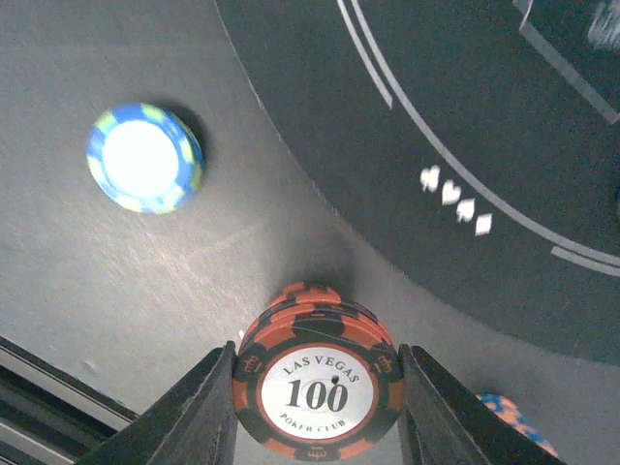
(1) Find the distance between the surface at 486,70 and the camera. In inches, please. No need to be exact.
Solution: Roughly 6 in.
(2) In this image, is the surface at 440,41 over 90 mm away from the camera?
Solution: yes
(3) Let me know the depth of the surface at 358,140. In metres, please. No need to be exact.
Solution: The surface at 358,140 sits about 0.16 m away.
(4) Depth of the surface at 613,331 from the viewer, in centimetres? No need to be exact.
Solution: Maybe 18 cm.
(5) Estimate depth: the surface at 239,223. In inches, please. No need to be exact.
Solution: Depth: 7 in.
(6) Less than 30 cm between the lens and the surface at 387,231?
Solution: yes
